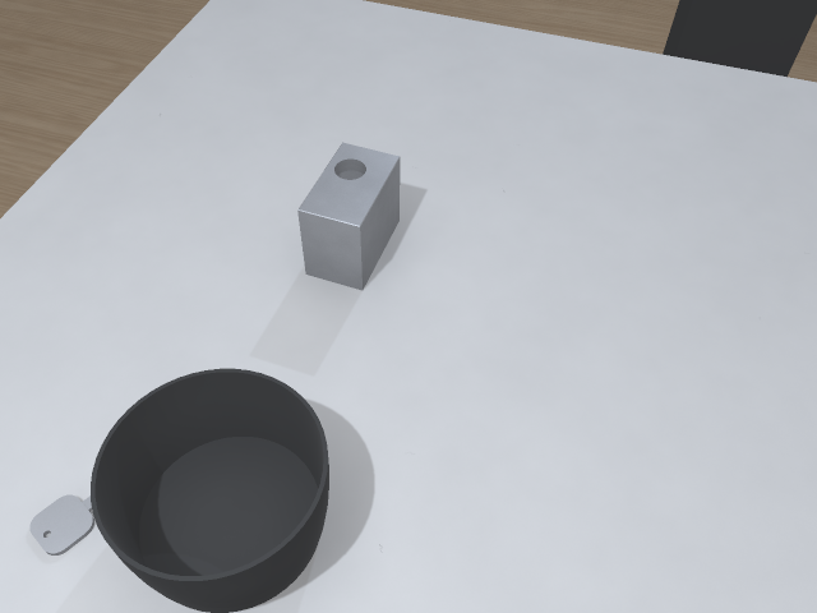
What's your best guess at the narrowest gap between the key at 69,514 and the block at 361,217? 173mm
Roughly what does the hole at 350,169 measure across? 21mm
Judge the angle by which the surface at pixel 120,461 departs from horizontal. 87 degrees
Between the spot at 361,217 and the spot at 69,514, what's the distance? 238mm
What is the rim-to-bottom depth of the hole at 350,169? 10mm
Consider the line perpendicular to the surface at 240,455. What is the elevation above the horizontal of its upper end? 90 degrees
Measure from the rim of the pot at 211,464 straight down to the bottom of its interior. 58mm
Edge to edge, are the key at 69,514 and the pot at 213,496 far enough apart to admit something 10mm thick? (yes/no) yes
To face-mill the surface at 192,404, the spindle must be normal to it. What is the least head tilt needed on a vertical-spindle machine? 86 degrees
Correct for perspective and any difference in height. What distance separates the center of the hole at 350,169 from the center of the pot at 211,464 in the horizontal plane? 228mm
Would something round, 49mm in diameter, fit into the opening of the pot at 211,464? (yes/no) yes
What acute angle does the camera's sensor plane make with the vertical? 50 degrees
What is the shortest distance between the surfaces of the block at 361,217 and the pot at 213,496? 123mm
